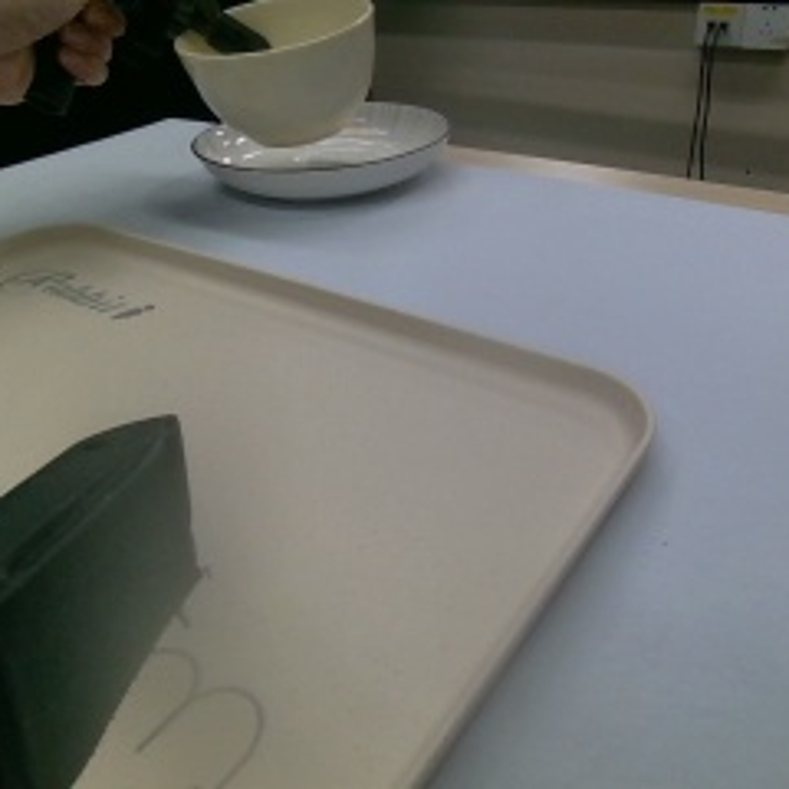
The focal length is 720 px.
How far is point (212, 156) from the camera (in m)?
0.501
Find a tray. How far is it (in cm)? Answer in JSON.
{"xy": [415, 452], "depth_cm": 24.8}
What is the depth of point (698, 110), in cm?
142.0
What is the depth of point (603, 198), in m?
0.450
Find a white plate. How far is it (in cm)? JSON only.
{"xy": [284, 175], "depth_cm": 43.5}
